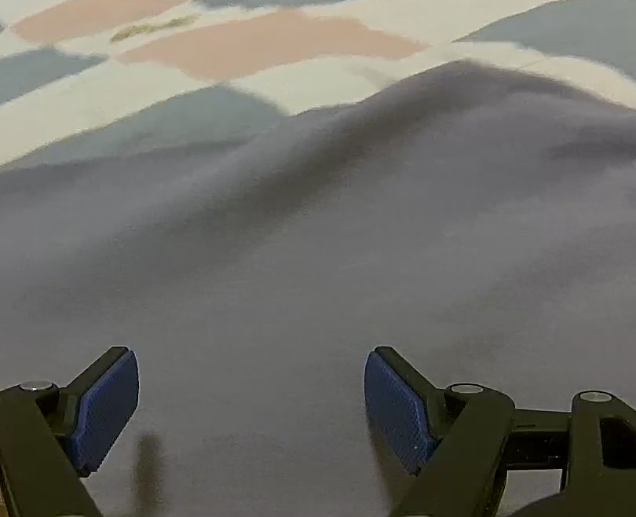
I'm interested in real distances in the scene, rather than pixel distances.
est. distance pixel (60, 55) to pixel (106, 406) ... 17 in
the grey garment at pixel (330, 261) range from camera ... 7 in
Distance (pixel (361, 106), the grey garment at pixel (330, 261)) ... 3 in
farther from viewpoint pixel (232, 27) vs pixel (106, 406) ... pixel (232, 27)
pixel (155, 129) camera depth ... 11 in
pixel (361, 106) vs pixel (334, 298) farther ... pixel (361, 106)
